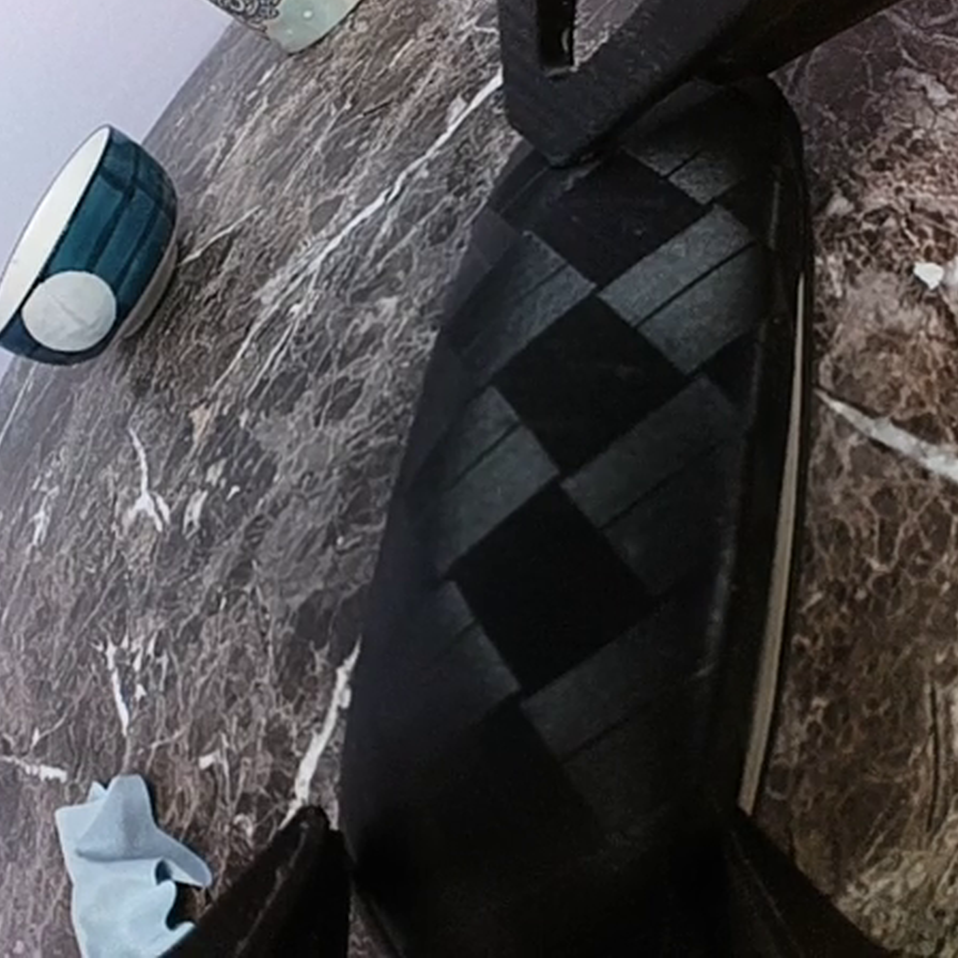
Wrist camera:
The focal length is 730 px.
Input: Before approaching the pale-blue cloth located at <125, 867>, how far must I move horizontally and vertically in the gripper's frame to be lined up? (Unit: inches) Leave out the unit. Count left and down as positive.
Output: [+4, +3]
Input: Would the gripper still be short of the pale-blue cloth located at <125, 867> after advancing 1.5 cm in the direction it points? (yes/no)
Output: yes
